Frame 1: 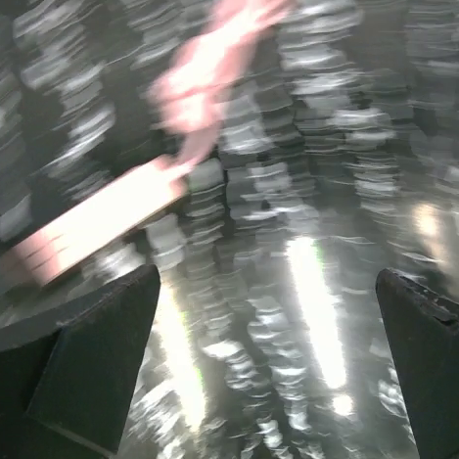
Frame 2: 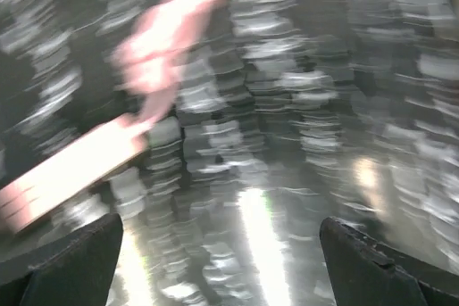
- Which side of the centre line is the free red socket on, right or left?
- left
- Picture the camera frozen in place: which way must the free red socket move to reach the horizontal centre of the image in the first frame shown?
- right
